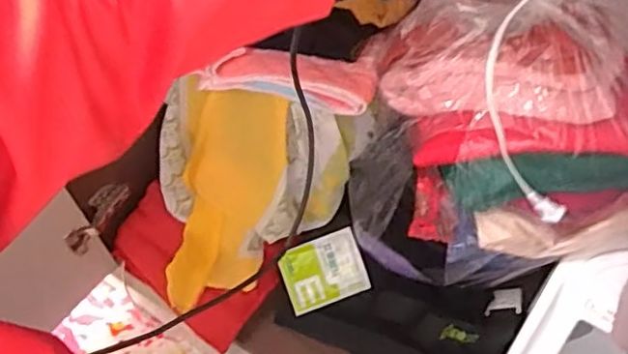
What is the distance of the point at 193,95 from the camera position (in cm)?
88.2

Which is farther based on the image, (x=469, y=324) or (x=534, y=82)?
(x=469, y=324)

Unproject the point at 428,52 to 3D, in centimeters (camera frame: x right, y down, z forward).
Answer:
(12.3, -13.3, 69.3)

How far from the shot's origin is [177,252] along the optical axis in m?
0.90

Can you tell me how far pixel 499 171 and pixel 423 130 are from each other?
96 millimetres

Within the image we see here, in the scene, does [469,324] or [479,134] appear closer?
[479,134]

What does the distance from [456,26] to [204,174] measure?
405mm

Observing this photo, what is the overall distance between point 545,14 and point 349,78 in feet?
0.74

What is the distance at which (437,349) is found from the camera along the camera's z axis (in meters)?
0.80

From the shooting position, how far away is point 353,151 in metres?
0.84

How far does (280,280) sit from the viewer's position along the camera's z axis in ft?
2.94

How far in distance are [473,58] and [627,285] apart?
1.043 feet

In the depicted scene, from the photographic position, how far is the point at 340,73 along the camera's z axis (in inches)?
30.33

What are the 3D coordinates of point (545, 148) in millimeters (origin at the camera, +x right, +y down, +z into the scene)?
(239, -29, 669)

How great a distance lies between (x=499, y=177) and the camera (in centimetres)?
68.9

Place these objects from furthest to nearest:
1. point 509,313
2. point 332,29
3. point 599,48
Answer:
point 509,313 > point 332,29 > point 599,48

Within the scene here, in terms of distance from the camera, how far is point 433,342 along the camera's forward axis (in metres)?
0.80

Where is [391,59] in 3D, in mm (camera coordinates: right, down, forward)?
(88, -132, 728)

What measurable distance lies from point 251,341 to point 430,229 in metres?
0.30

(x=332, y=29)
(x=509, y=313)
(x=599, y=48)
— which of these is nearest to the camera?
(x=599, y=48)

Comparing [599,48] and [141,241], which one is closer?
[599,48]

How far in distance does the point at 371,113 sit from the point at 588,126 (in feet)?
0.88

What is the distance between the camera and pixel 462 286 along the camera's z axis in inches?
32.79
